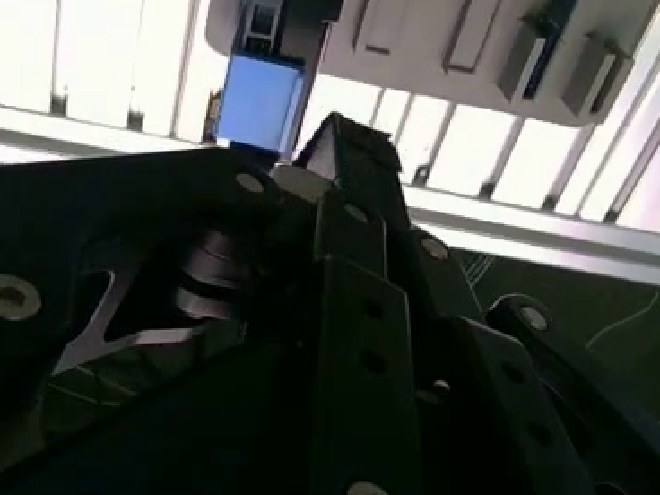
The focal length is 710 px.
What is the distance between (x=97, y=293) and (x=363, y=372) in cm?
3.9

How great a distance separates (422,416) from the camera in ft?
0.31

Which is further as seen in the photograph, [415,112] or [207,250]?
[415,112]

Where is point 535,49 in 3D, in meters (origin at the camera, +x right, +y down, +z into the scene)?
(0.095, -0.091, 0.325)

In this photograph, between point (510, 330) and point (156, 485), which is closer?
point (156, 485)

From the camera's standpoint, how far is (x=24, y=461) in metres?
0.07

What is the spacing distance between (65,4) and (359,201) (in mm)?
263

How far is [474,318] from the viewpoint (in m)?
0.12

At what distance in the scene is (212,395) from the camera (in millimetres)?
81

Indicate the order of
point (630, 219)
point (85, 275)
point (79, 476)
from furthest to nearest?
point (630, 219) > point (85, 275) > point (79, 476)

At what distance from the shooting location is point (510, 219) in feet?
1.38

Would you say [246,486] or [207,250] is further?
[207,250]

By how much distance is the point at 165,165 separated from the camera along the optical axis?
108 millimetres

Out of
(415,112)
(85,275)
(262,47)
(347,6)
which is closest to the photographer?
(85,275)

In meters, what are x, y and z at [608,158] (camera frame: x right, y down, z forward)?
(0.156, -0.050, 0.400)

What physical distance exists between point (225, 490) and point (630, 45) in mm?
349

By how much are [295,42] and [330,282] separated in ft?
0.36

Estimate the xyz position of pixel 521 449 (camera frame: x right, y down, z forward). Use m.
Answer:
(0.022, 0.023, 0.085)

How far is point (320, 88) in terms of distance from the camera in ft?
1.20

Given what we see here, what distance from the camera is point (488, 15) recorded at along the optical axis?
0.33m

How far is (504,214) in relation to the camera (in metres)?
0.42

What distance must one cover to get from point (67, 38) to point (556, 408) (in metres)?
0.31

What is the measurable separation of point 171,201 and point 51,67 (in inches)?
11.27
